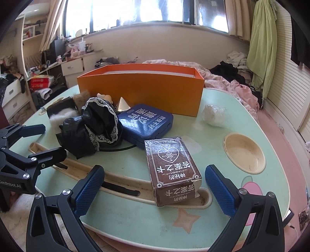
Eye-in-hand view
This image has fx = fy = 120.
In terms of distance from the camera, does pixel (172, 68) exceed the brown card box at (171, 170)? yes
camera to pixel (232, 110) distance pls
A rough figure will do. Its depth is about 23 cm.
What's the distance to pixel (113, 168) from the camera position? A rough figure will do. The camera is 11 cm from pixel (113, 168).
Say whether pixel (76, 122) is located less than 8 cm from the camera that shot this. no
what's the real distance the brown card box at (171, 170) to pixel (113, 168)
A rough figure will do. Somewhere around 6 cm.
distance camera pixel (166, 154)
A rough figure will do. 10 cm or so.
